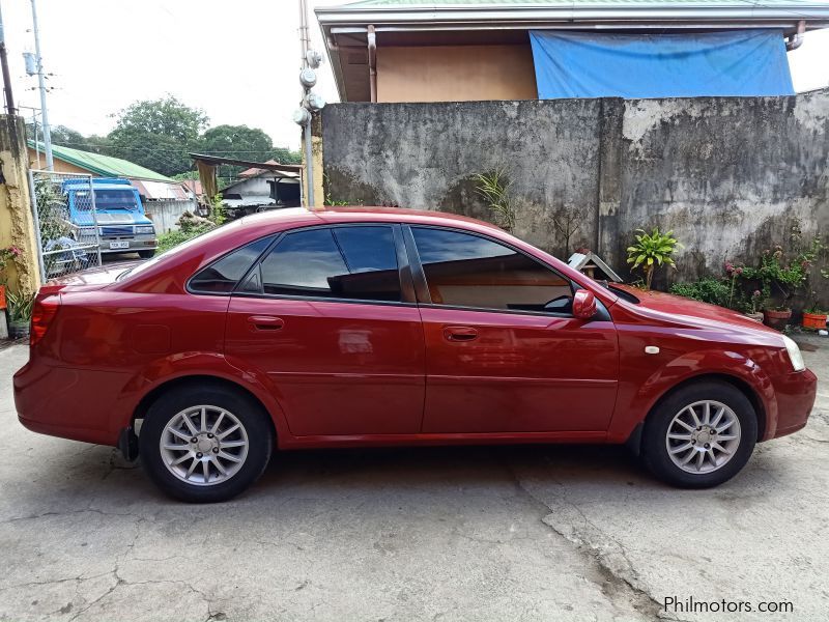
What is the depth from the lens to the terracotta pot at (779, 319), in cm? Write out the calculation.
Edge pixels: (763, 318), (790, 318)
True size parallel to the image plane ≈ 33.2 cm
Apparent size = 790 - 763 = 27 px
Focal length ≈ 600 px
Depth = focal length * true size / apparent size = 600 * 33.2 / 27 = 737.8 cm
